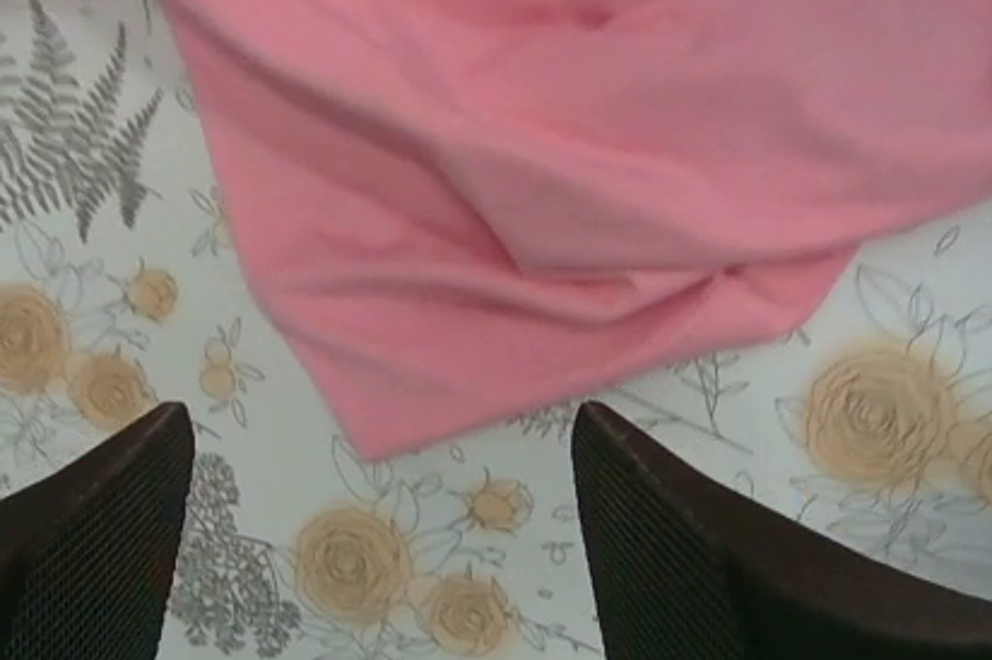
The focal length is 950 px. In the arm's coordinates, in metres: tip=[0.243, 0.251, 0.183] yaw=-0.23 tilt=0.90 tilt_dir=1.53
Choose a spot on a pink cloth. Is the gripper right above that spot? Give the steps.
Pink cloth: pixel (588, 25)
Where the gripper would land: (507, 366)
Error right in the picture ≈ 0.027 m
Error up in the picture ≈ 0.104 m
Picture right, in the arm's axes = (cos(yaw), sin(yaw)) = (cos(-0.23), sin(-0.23)) = (0.974, -0.228)
Picture up, in the arm's axes = (-sin(yaw), cos(yaw)) = (0.228, 0.974)
Move = error right * picture right + error up * picture up = 0.027 * (0.974, -0.228) + 0.104 * (0.228, 0.974) = (0.050, 0.095) m
New position = tip + move = (0.243, 0.251) + (0.050, 0.095) = (0.293, 0.346) m
Distance to move = sqrt(0.050^2 + 0.095^2) = 0.107 m
Lined up (within 0.02 m)? 0.107 >= 0.02, so no
